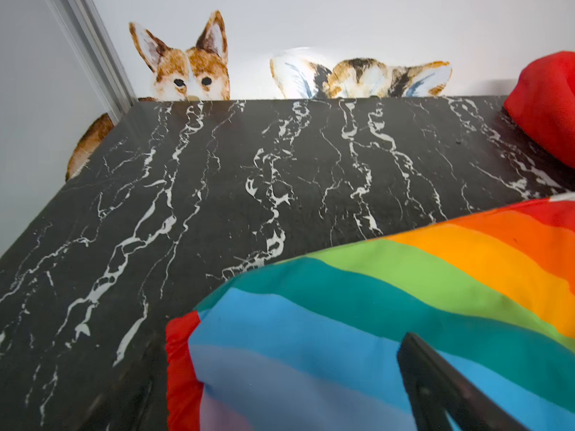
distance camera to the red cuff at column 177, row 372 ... 12.8 cm
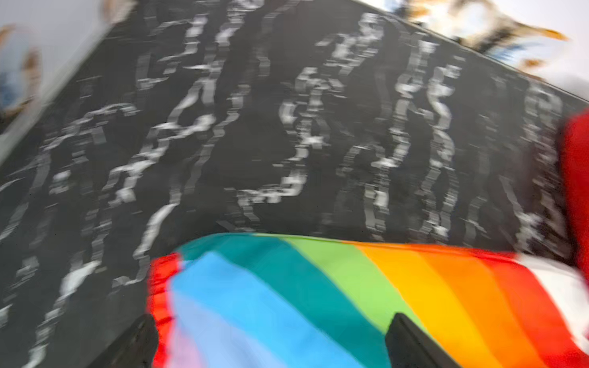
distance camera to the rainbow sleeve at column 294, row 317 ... 20.8 cm
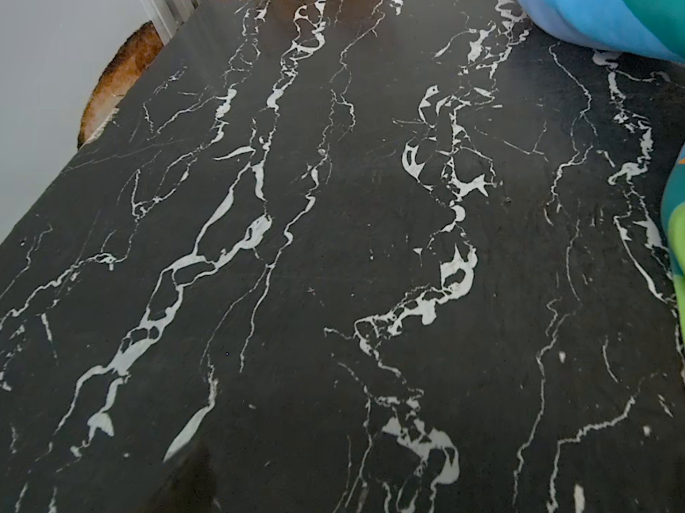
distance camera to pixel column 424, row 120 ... 27.0 cm
